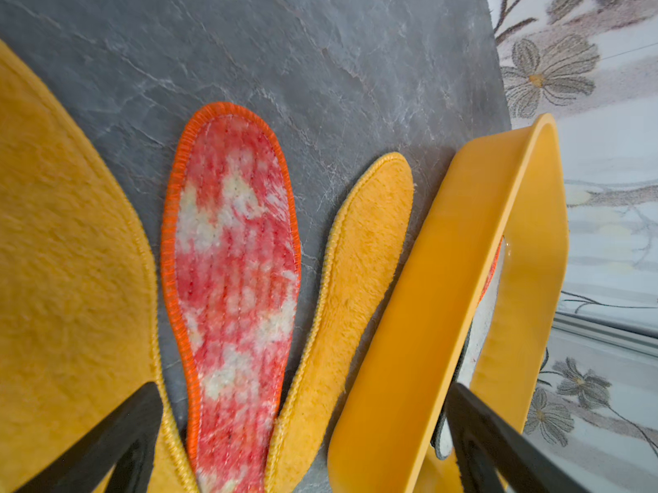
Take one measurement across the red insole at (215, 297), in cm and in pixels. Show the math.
Actual span ≈ 6.8 cm
Edges: (165, 299), (297, 295)
Span in the image = √((297 − 165)² + (299 − 295)²) = 132 px
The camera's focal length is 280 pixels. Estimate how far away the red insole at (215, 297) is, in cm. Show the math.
Distance from the camera = focal length × actual span / span in the image = 280 × 6.8 / 132 = 14.4 cm
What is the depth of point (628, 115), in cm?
33.1
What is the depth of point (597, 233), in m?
0.47
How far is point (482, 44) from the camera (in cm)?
29.3
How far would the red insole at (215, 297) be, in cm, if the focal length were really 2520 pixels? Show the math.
Distance from the camera = focal length × actual span / span in the image = 2520 × 6.8 / 132 = 129.8 cm
